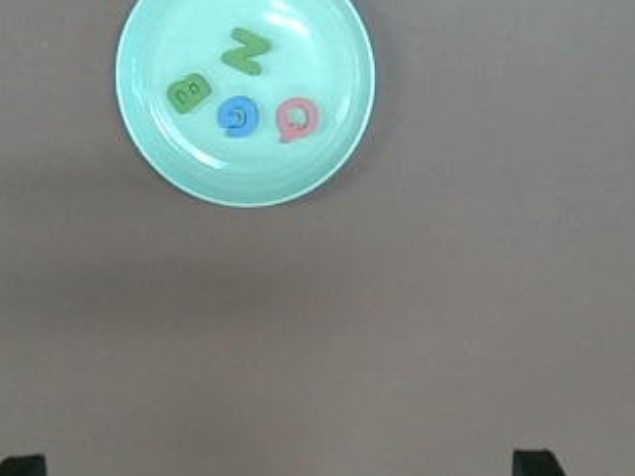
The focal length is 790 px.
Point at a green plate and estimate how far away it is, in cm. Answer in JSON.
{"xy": [243, 60], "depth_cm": 62.0}
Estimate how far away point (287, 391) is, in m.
0.673
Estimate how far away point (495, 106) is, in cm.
62.6
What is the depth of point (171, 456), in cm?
68.6
